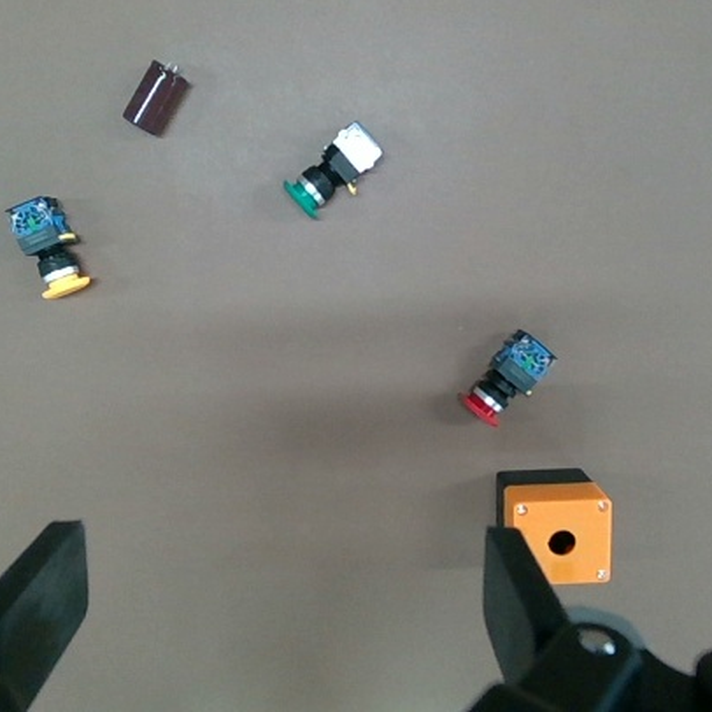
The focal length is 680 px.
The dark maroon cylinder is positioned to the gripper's left.
